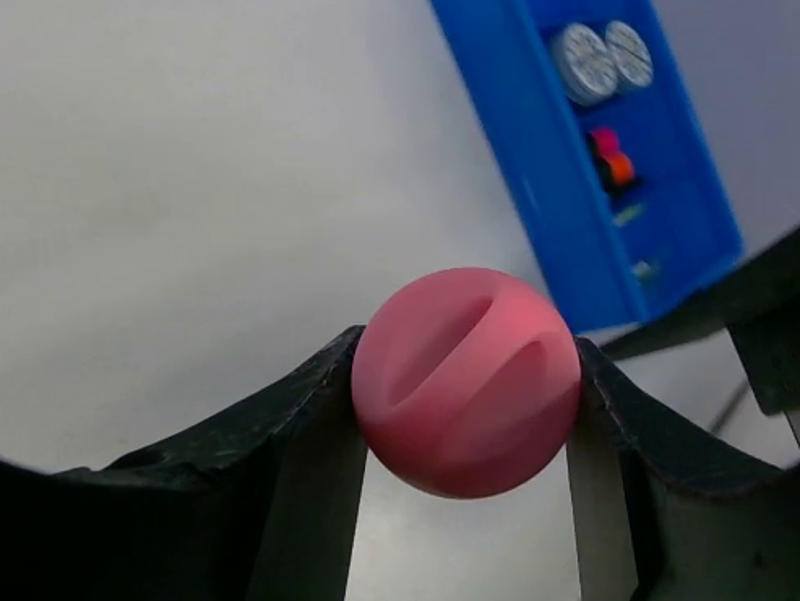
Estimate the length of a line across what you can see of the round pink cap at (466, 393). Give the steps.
Actual size ≈ 4.3 cm
Endpoints: (466, 268), (466, 497)
Size in pixels = 497 - 268 = 229 px
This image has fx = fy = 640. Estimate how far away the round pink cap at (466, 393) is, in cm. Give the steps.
Depth = focal length × actual size / size in pixels = 640 × 4.3 / 229 = 12.0 cm
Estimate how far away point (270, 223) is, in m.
0.389
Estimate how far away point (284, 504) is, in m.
0.085
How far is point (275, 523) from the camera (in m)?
0.081
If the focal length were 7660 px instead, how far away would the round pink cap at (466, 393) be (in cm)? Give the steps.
Depth = focal length × actual size / size in pixels = 7660 × 4.3 / 229 = 143.8 cm
